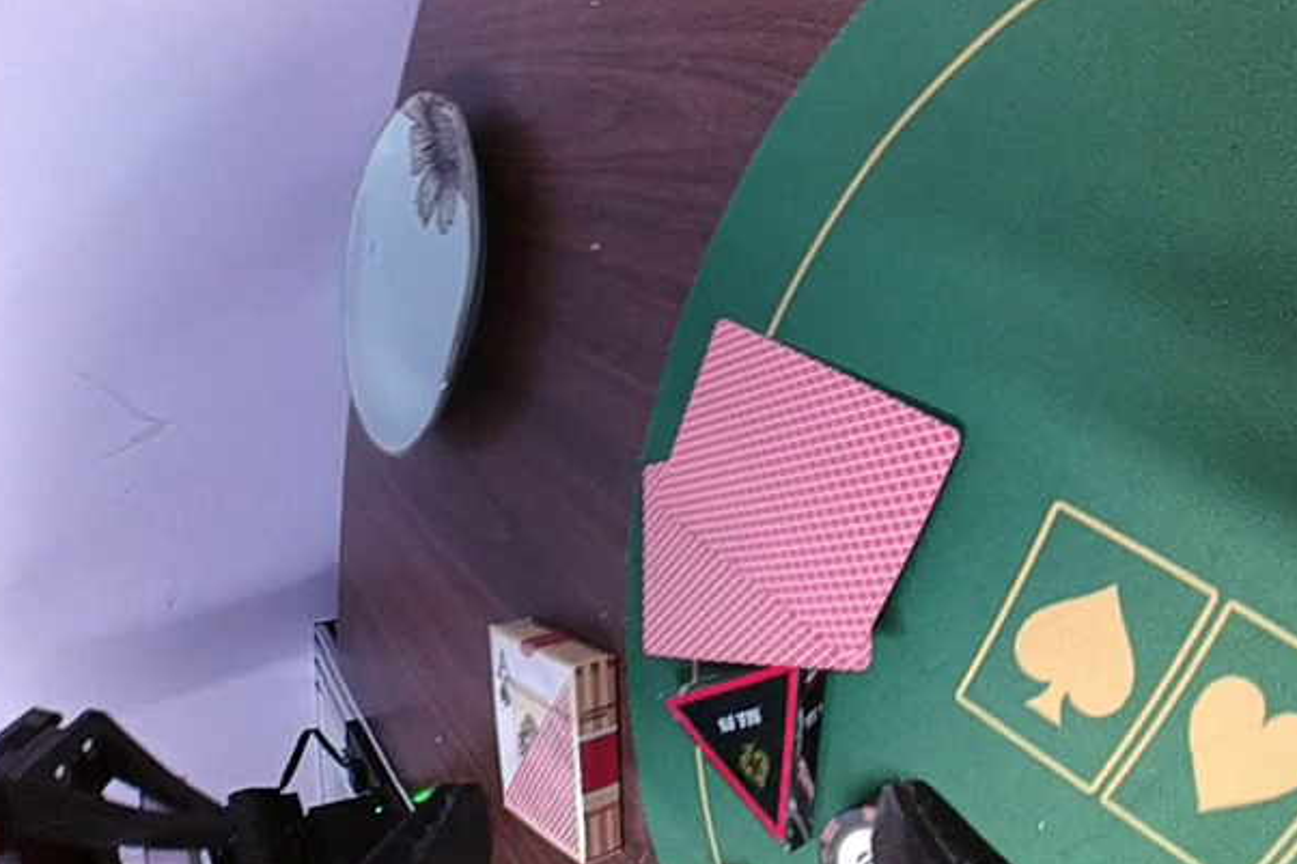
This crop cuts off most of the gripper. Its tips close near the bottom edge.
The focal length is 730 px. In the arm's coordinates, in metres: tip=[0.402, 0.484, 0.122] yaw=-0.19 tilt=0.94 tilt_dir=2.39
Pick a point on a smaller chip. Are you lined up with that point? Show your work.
Smaller chip: pixel (847, 860)
Spot straight below the gripper: (993, 670)
Offset right in the picture ~ -0.034 m
Offset up in the picture ~ -0.060 m
Picture right, in the arm's axes = (cos(yaw), sin(yaw)) = (cos(-0.19), sin(-0.19)) = (0.982, -0.189)
Picture up, in the arm's axes = (-sin(yaw), cos(yaw)) = (0.189, 0.982)
Move = offset right * picture right + offset up * picture up = -0.034 * (0.982, -0.189) + (-0.060) * (0.189, 0.982) = (-0.045, -0.052) m
Target = tip + move = (0.402, 0.484) + (-0.045, -0.052) = (0.357, 0.432) m
Distance to move = sqrt((-0.045)**2 + (-0.052)**2) = 0.069 m
Lined up (within 0.02 m)? 0.069 >= 0.02, so no
